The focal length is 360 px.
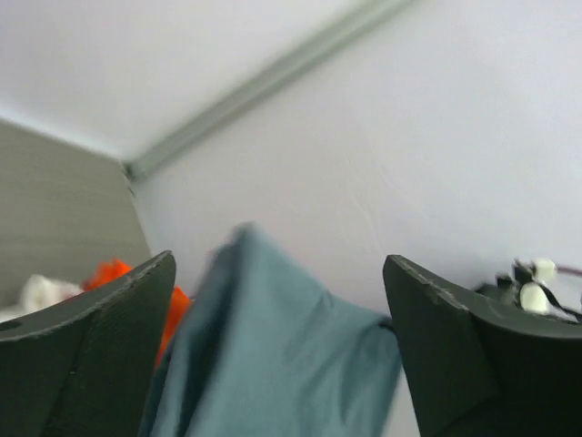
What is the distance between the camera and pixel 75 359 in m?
0.08

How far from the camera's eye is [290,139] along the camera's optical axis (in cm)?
48.8

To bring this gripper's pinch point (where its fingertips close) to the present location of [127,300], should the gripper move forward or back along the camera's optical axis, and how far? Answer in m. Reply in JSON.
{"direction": "back", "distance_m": 0.047}

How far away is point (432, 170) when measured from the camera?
42.2 cm

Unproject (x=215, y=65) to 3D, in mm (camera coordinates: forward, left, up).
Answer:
(445, 95, 194)

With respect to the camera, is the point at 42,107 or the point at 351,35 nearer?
the point at 42,107

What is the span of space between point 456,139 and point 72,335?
1.424 feet

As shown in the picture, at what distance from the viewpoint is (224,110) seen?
0.51 metres

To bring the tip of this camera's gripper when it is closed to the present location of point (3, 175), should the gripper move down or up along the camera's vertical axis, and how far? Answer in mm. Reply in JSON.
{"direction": "up", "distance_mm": 60}

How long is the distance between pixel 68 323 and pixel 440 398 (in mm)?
97

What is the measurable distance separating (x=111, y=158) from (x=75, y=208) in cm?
12.3

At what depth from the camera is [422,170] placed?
42.6 centimetres

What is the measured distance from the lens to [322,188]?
46.6cm

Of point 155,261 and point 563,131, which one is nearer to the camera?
point 155,261

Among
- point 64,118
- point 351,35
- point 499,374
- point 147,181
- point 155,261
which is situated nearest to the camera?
point 499,374

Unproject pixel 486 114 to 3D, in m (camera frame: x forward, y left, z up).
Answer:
(0.409, -0.224, 0.123)

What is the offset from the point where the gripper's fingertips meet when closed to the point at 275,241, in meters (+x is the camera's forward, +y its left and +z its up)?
(0.331, 0.018, -0.010)

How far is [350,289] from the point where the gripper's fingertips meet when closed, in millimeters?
306

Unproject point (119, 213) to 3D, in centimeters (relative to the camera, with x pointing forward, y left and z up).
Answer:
(44.3, 21.5, 0.9)

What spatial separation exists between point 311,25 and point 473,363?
1.546 feet

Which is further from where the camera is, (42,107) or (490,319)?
(42,107)

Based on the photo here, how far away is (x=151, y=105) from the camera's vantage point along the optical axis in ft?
1.50

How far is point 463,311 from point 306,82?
1.489ft

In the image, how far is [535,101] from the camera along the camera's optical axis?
1.289 feet

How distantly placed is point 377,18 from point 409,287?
44.1cm

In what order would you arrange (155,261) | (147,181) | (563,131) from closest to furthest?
(155,261) → (563,131) → (147,181)

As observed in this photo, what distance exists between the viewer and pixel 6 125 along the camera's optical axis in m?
0.36
